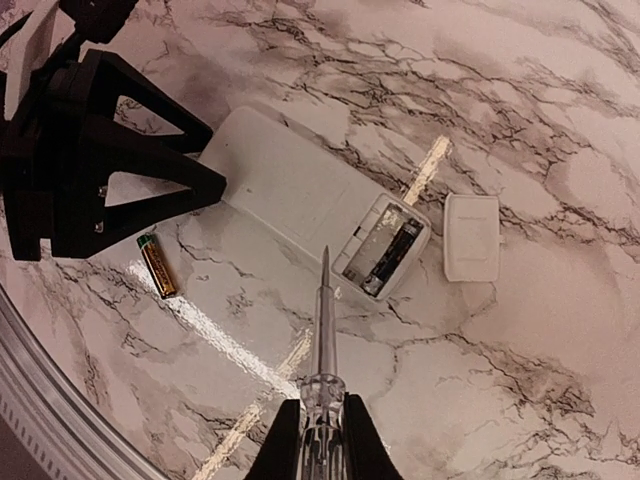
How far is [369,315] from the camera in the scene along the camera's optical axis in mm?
186

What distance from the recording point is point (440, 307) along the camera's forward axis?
0.595 feet

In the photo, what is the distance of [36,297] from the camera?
0.220 m

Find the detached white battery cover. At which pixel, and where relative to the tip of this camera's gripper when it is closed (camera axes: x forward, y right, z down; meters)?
(470, 237), offset (0.087, 0.087, -0.051)

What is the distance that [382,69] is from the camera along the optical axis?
197mm

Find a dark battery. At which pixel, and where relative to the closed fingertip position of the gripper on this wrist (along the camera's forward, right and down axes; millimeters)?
(397, 253), offset (78, 41, -43)

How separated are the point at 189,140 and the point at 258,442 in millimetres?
189

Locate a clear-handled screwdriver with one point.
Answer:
[325,320]

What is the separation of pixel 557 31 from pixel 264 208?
0.253 metres

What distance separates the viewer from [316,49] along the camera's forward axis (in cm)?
20.4

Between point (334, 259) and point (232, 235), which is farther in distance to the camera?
point (232, 235)

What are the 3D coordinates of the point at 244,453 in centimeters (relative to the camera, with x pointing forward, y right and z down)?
(18.8, -4.3, 13.8)

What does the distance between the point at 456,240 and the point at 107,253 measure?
0.742ft

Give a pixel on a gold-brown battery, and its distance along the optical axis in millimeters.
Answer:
(156,266), 201 millimeters

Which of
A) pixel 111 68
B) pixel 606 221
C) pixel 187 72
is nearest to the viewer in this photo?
pixel 111 68

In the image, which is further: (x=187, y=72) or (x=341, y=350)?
(x=187, y=72)

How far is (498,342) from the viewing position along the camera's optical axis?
0.573 ft

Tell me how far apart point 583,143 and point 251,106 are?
22.3 centimetres

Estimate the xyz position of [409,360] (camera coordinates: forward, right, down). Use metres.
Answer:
(0.181, 0.055, 0.069)

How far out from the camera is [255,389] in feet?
0.627

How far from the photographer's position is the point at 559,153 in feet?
0.582
